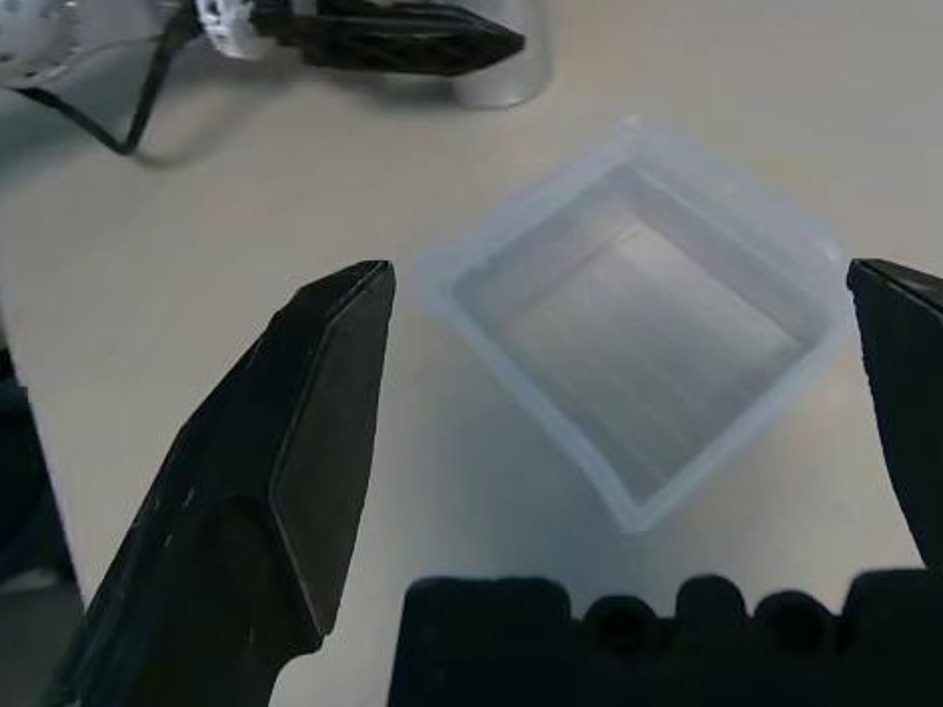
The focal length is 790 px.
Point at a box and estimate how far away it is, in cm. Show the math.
Position in the image: (633, 345)
Opposite edges: (525, 407), (776, 199)
Size in pixels = √((776 - 525)² + (407 - 199)²) = 326 px
True size ≈ 12.5 cm
Distance from the camera = focal length × true size / size in pixels = 790 × 12.5 / 326 = 30.3 cm
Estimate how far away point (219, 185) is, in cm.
38.6
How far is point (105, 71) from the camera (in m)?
0.450
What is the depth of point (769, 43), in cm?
38.8
